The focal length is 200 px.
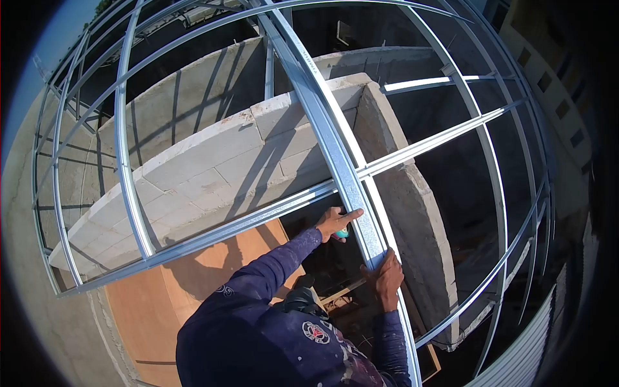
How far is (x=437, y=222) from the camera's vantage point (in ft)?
2.674

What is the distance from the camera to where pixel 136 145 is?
2650 millimetres

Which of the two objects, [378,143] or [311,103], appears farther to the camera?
[378,143]

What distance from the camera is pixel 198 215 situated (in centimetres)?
123.2

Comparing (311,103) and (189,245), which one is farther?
(311,103)

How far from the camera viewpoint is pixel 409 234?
3.520ft

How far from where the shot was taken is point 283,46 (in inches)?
35.88

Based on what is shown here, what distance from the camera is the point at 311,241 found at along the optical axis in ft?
1.600

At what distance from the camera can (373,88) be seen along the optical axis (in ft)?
2.715

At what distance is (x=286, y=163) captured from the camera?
1.239 meters

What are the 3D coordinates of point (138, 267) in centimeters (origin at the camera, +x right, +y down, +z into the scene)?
(-74.4, 35.2, 61.3)

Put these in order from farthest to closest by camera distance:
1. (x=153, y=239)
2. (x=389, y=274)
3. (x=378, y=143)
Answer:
(x=153, y=239)
(x=378, y=143)
(x=389, y=274)

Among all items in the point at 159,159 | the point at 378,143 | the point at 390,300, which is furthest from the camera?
the point at 378,143

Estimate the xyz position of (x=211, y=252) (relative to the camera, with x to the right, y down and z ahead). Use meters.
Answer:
(-0.737, 0.508, 1.418)

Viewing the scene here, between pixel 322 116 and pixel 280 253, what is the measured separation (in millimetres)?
515

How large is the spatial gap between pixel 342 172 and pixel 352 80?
1.769 ft

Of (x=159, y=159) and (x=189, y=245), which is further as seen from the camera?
(x=159, y=159)

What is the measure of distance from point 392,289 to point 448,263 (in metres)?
0.674

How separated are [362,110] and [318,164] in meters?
0.493

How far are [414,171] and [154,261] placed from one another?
126.8 centimetres

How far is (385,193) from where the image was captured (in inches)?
46.79

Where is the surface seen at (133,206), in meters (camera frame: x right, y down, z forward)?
(-0.793, 0.080, 0.673)

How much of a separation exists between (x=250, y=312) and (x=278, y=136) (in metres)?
0.881
